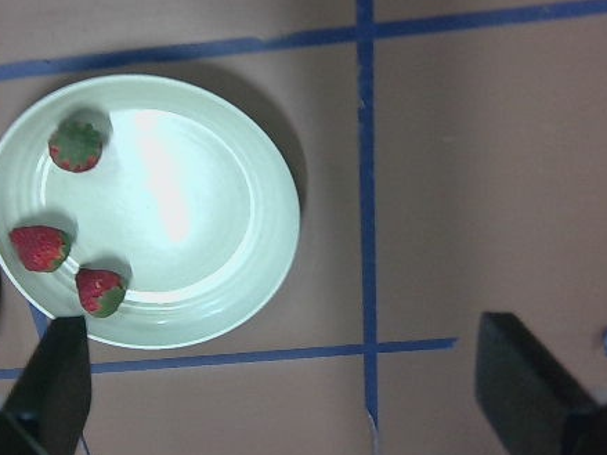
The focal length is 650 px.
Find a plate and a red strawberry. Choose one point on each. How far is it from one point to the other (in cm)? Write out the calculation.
Plate: at (185, 209), depth: about 42.0 cm
Red strawberry: at (40, 245), depth: about 40.9 cm
Gap across the image: about 9.4 cm
Depth gap = 42.0 - 40.9 = 1.1 cm
Total distance = sqrt(gap across the image^2 + depth gap^2) = sqrt(9.4^2 + 1.1^2) = 9.5 cm
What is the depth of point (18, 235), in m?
0.415
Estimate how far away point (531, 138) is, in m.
0.395
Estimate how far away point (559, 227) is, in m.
0.421
